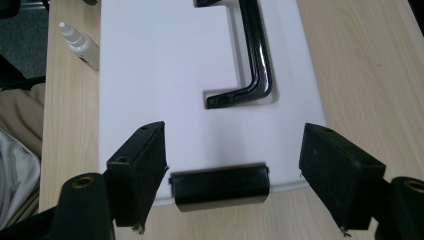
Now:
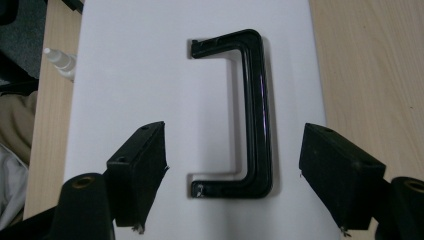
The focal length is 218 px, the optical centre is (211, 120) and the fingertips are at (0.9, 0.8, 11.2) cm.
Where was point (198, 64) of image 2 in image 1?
[203, 11]
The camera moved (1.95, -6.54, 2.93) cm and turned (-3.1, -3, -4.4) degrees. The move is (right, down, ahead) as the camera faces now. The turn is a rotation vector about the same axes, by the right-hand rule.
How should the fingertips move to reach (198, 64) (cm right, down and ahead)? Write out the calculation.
In image 1: (203, 11)
Lens distortion: small
With the camera's turn undone = (203, 11) rotated by (3.1, 3, 4.4) degrees = (223, -4)
Disparity in y = -4 - 64 = -68 px
Pixels from centre = -4 - 120 = -124 px
Depth = (focal length * move down - pixels from centre * move ahead) / disparity = (218 * (-6.54) - (-124) * 2.93) / (-68) = (-1425.72 - (-363.32)) / (-68) = -1062.4 / (-68) = 15.6 cm
Right of the camera = (x - centre x) * depth / focal length = (198 - 211) * 15.6 / 218 = -0.9 cm
Down from the camera = (y - centre y) * depth / focal length = (64 - 120) * 15.6 / 218 = -4.0 cm
Offset = (right, down, depth) - fingertips = (-0.9, -4.0, 15.6) - (0.9, 0.8, 11.2) = (-1.8, -4.8, 4.4) cm
If I closed now, would that point be between the fingertips? no
